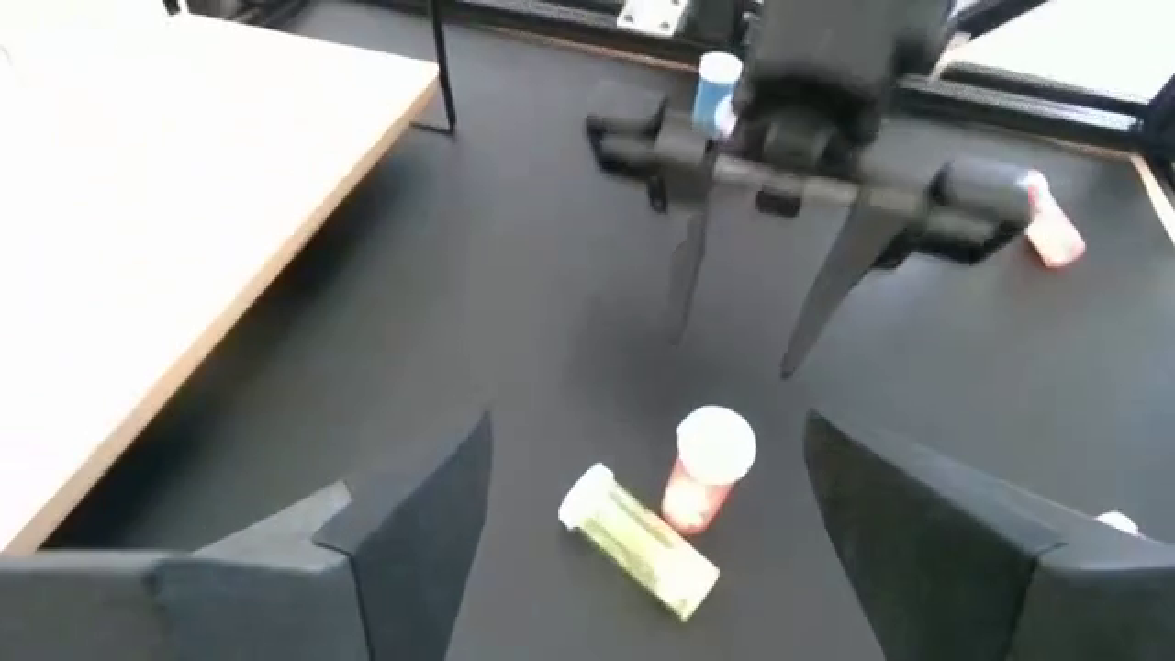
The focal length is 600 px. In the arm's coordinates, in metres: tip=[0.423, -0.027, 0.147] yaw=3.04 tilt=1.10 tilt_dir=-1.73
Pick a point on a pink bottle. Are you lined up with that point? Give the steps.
Pink bottle: pixel (707, 469)
Where the gripper would land if it went straight down: (580, 659)
Error right in the image ≈ 0.039 m
Error up in the image ≈ 0.046 m
Image right, in the arm's axes = (cos(yaw), sin(yaw)) = (cos(3.04), sin(3.04)) = (-0.995, 0.101)
Image up, in the arm's axes = (-sin(yaw), cos(yaw)) = (-0.101, -0.995)
Move = error right × image right + error up × image up = 0.039 × (-0.995, 0.101) + 0.046 × (-0.101, -0.995) = (-0.043, -0.042) m
Target = tip + move = (0.423, -0.027) + (-0.043, -0.042) = (0.380, -0.069) m
Length of the move = √((-0.043)² + (-0.042)²) = 0.060 m
Lined up (within 0.02 m)? 0.060 ≥ 0.02, so no
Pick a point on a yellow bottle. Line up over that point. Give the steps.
Yellow bottle: pixel (639, 537)
Where the gripper would land if it went straight down: (580, 659)
Error right in the image ≈ 0.021 m
Error up in the image ≈ 0.040 m
Image right, in the arm's axes = (cos(yaw), sin(yaw)) = (cos(3.04), sin(3.04)) = (-0.995, 0.101)
Image up, in the arm's axes = (-sin(yaw), cos(yaw)) = (-0.101, -0.995)
Move = error right × image right + error up × image up = 0.021 × (-0.995, 0.101) + 0.040 × (-0.101, -0.995) = (-0.025, -0.038) m
Target = tip + move = (0.423, -0.027) + (-0.025, -0.038) = (0.398, -0.065) m
Length of the move = √((-0.025)² + (-0.038)²) = 0.045 m
Already lined up (within 0.02 m)? 0.045 ≥ 0.02, so no
